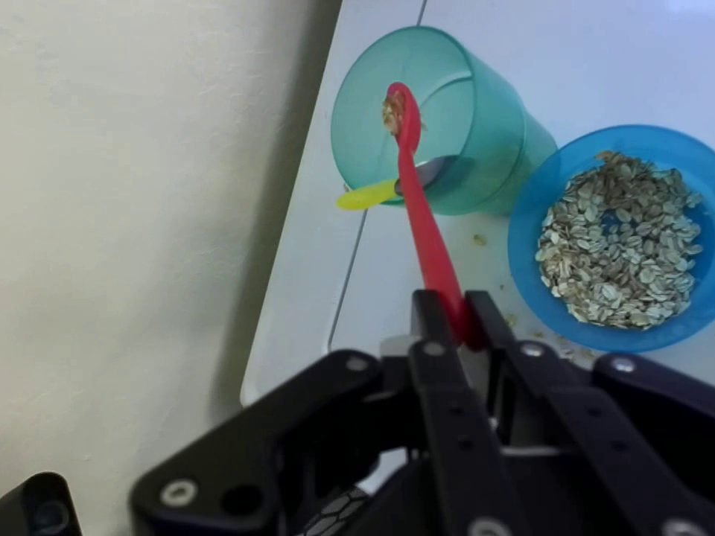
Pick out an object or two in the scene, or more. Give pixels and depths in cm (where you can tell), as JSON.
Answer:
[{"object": "red spoon", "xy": [422, 216]}, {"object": "green cup", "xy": [501, 134], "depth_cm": 26.4}]

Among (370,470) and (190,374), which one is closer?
(370,470)

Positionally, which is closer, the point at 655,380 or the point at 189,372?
the point at 655,380

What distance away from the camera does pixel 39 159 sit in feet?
1.28

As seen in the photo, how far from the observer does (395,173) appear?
269 millimetres

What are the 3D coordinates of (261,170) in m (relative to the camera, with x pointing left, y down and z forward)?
(0.097, -0.100, 0.553)

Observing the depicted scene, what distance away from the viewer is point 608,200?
0.33 metres

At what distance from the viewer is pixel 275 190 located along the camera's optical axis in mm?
573

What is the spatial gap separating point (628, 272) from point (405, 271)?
6.33 inches

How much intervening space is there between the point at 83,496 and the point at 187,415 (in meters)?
0.12

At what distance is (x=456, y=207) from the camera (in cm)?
28.3

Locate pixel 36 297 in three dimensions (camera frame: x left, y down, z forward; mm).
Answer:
(249, 23, 419)

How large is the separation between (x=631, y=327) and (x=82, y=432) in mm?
455

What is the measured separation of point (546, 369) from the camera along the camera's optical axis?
0.12 meters

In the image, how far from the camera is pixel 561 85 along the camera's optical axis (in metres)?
0.36

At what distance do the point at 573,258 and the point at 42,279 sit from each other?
38.3 centimetres

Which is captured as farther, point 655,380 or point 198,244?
point 198,244

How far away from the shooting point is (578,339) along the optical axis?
309 mm
